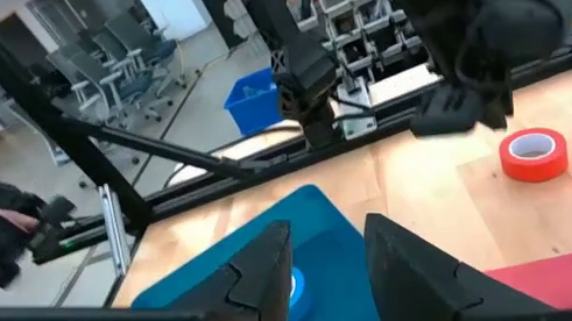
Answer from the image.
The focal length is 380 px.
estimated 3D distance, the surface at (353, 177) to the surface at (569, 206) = 25 centimetres
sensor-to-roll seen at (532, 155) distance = 38 centimetres
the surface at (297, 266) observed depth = 45 centimetres
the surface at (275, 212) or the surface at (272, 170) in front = The surface at (275, 212)
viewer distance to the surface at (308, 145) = 61 centimetres
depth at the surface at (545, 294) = 25 centimetres
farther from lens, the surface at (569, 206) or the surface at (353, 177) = The surface at (353, 177)
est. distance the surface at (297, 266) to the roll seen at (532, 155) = 28 centimetres
